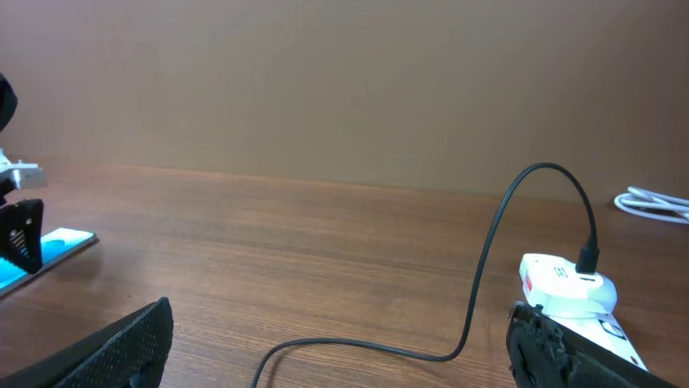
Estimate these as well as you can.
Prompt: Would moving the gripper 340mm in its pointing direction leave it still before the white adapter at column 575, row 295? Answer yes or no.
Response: no

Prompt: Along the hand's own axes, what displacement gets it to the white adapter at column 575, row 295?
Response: 20cm to the right, 13cm down and 17cm forward

